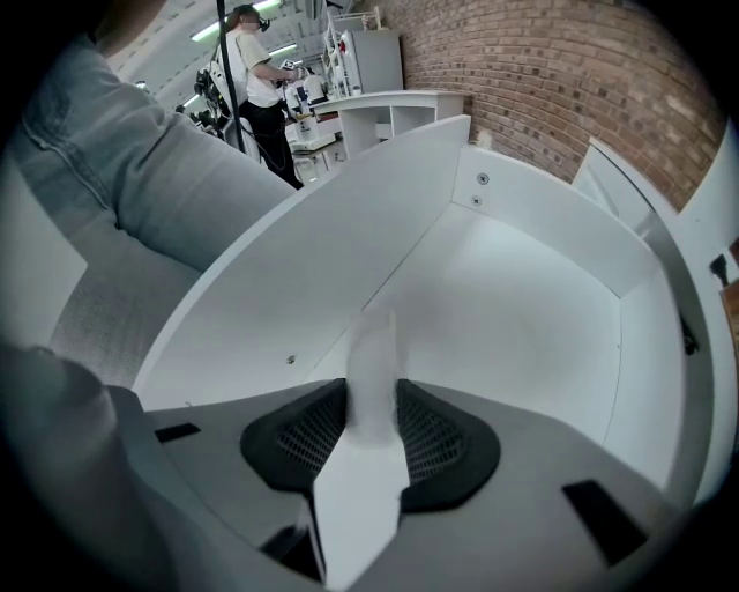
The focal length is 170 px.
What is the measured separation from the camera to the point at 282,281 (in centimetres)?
7.6

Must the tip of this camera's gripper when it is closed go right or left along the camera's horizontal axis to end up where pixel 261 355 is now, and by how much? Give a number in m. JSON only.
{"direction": "left", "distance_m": 0.054}

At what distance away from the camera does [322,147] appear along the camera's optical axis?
3.709 ft

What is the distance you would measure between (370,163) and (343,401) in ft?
0.481

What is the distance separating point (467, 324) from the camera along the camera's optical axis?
139mm

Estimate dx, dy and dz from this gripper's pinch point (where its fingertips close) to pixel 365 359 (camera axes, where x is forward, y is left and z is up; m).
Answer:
(0.011, -0.003, 0.008)

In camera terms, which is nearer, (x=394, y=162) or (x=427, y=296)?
(x=394, y=162)

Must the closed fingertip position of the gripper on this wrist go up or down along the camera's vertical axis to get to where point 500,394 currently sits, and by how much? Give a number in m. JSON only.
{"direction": "down", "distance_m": 0.026}

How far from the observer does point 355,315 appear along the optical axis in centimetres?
15.0

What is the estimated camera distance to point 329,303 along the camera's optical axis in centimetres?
11.4

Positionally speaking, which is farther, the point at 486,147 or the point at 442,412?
the point at 486,147

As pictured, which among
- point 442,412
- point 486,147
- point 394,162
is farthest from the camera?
point 486,147

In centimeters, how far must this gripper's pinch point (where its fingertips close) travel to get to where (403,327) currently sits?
5.8

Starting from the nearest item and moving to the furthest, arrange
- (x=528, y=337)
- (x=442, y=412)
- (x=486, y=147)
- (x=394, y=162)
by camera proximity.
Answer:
(x=442, y=412), (x=394, y=162), (x=528, y=337), (x=486, y=147)

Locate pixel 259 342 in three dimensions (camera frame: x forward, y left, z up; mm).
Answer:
(79, 58, -25)

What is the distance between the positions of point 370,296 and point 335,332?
45 millimetres

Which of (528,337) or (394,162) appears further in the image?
(528,337)

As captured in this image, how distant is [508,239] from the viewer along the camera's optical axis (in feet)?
0.564

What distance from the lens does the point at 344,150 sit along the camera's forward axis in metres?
1.319

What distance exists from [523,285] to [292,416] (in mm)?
215

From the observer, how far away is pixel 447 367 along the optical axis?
0.126 m

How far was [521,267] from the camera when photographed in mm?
153

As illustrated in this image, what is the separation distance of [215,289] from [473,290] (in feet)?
0.604

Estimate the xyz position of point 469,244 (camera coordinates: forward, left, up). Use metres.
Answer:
(0.177, -0.110, 0.056)

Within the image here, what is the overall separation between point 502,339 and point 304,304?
6.19 inches

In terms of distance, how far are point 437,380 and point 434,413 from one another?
0.059m

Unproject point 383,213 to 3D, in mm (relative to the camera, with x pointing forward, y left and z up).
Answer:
(114, -9, 56)
